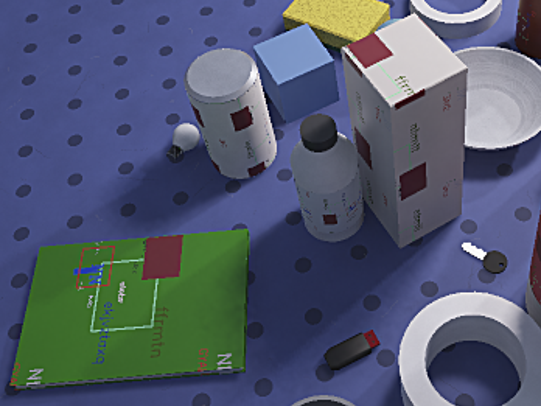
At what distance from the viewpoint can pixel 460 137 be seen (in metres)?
0.643

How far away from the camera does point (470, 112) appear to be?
799mm

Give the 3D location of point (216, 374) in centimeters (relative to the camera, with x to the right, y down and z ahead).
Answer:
(-4.3, 14.1, 69.6)

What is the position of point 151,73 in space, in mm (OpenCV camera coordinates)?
(-131, -143, 905)

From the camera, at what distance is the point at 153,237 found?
77.2 cm

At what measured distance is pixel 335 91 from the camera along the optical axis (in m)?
0.826

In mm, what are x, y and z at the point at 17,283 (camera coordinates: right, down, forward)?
(-230, 73, 780)

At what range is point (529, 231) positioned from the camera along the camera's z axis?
72.0 centimetres

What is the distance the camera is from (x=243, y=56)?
0.727 m

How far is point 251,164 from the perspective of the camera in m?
0.782

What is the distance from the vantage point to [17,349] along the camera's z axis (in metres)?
0.730

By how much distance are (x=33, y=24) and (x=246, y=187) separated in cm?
37.3

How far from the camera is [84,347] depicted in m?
0.720
